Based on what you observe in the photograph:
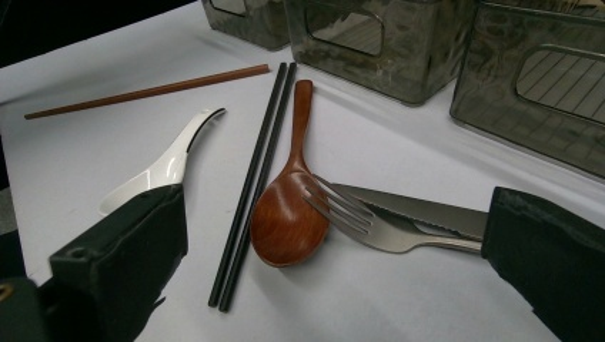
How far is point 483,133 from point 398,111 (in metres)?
0.06

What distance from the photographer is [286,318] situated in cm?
14.0

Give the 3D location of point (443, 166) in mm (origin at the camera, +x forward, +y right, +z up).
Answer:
(190, 86, 3)

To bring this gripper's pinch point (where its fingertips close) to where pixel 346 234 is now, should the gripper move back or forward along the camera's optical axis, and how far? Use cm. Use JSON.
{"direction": "forward", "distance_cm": 5.1}

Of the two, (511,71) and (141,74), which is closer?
(511,71)

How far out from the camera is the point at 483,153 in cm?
19.2

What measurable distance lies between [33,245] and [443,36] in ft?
0.98

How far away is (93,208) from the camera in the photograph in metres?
0.21

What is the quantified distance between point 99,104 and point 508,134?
1.184 ft

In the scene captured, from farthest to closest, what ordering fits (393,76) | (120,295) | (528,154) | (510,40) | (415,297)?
(393,76) → (528,154) → (510,40) → (415,297) → (120,295)

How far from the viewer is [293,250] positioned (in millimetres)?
151

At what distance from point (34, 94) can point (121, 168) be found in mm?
234

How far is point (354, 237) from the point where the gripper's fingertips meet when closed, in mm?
59

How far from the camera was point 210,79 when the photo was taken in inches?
12.22

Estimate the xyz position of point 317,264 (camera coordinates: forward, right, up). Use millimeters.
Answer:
(157, 8, -47)

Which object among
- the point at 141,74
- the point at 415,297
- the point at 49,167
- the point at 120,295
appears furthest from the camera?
the point at 141,74

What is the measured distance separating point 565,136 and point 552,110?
16mm

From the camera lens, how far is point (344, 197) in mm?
172

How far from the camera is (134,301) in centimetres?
6.5

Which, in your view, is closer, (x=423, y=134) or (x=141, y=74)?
(x=423, y=134)

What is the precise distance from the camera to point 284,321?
139mm

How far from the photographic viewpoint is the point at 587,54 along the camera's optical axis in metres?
0.14

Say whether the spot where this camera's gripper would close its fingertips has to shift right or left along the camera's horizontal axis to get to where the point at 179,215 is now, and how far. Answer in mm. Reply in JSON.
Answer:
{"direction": "left", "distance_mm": 42}

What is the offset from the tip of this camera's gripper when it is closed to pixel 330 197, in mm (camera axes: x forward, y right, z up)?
(58, 7, -8)

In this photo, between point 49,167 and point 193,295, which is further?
point 49,167

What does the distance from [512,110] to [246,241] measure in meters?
0.17

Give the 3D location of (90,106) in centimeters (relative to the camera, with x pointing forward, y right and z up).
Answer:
(31.6, -21.7, 6.7)
